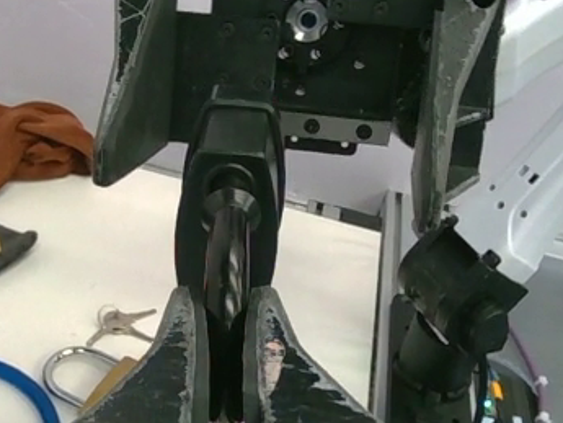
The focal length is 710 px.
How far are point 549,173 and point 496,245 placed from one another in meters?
0.06

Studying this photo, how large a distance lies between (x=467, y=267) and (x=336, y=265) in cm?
22.6

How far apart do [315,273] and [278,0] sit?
1.584 ft

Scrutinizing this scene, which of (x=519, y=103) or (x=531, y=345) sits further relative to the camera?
(x=519, y=103)

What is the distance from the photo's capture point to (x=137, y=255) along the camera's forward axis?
68.2 centimetres

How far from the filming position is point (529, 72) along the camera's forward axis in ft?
1.33

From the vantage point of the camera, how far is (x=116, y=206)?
738 mm

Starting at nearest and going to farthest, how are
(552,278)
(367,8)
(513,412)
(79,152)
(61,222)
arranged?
(367,8) → (513,412) → (61,222) → (79,152) → (552,278)

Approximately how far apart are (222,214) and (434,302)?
0.41 metres

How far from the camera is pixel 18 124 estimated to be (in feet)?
2.37

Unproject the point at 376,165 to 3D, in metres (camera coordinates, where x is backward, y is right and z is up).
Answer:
(-0.870, 0.114, 0.056)

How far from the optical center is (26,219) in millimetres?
688

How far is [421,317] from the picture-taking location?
1.910ft

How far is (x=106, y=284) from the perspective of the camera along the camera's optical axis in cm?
63.7

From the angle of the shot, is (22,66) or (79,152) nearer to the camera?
(79,152)

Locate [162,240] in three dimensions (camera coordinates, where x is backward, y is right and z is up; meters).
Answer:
(-0.709, -0.121, -0.030)

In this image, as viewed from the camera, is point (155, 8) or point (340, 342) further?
point (340, 342)

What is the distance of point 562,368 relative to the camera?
680mm

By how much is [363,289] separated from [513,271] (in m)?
0.21

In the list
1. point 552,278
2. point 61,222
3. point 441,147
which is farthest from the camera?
point 552,278

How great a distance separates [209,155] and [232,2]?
0.12 metres

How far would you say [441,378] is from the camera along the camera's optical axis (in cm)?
58.4

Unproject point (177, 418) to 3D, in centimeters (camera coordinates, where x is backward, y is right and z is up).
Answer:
(-8.0, -1.2, -2.4)
